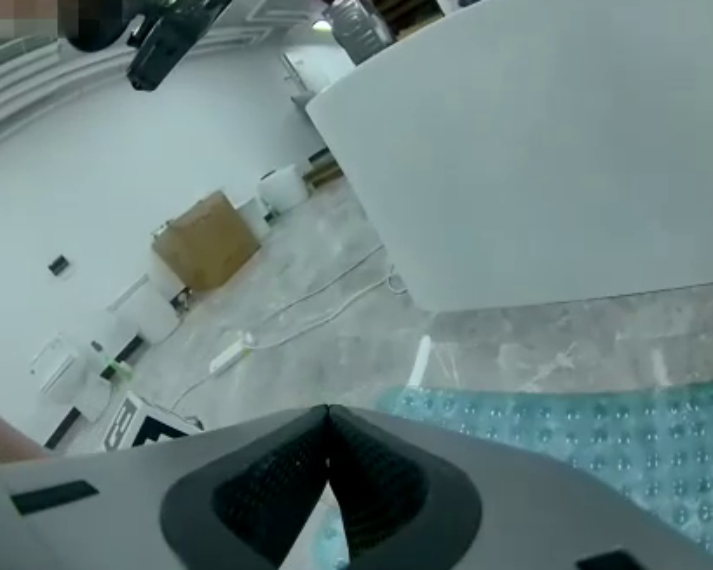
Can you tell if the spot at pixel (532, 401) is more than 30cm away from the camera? Yes
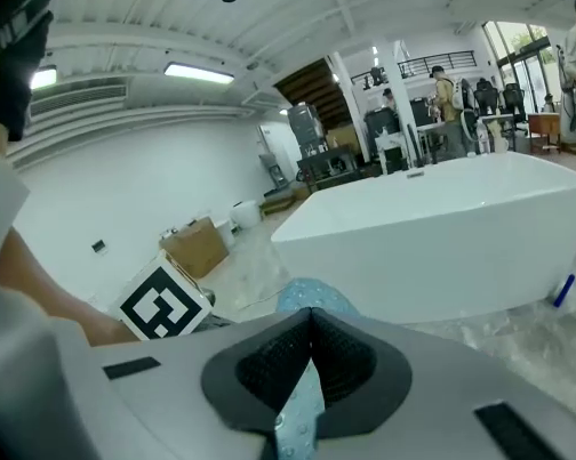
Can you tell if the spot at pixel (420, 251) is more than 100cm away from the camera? No
